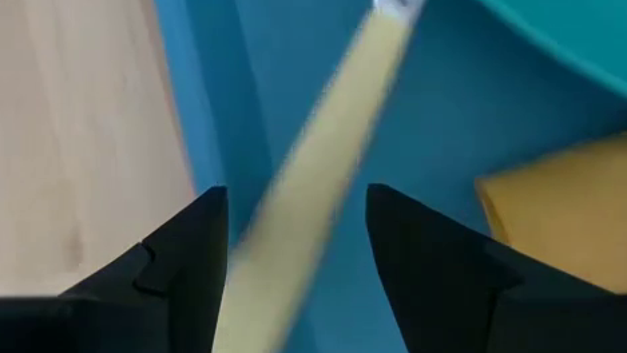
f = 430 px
jaw tip to the table knife at [337, 133] distance	0.020 m
